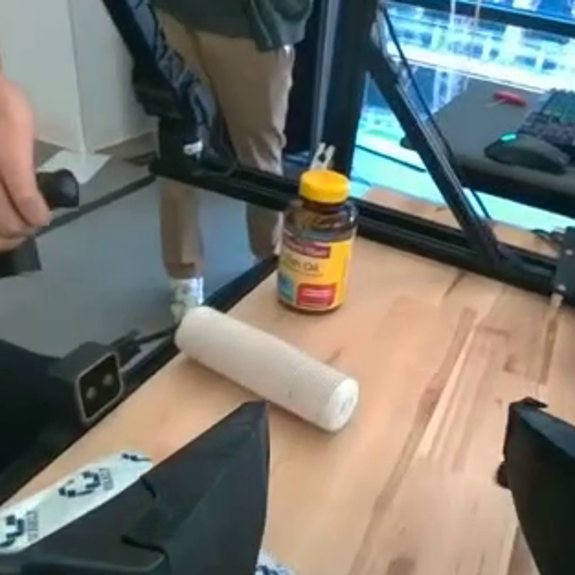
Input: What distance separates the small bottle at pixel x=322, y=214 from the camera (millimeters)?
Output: 570 mm
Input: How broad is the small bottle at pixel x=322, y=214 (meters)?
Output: 0.069 m
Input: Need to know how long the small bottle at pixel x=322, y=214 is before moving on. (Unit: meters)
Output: 0.140 m
